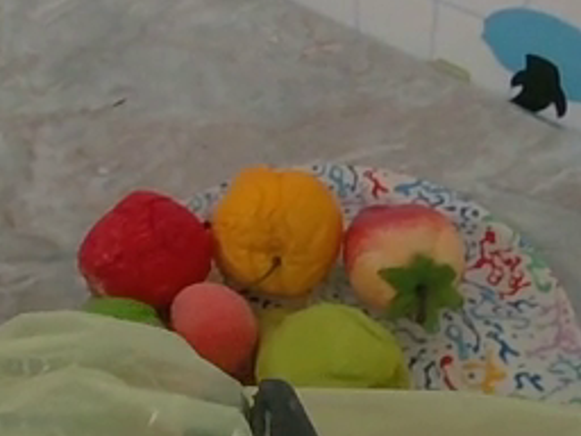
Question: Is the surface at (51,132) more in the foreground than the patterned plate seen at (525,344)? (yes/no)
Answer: No.

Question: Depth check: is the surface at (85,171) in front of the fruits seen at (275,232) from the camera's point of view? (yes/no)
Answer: No.

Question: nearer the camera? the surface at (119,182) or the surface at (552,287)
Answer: The surface at (552,287).

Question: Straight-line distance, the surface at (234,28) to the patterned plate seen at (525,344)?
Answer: 13.0in.

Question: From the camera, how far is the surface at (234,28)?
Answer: 26.0in.

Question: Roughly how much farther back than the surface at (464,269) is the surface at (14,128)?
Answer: 6.1in.

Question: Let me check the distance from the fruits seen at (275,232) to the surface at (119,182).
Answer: 6.1in.

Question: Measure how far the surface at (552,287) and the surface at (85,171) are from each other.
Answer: 11.4in.

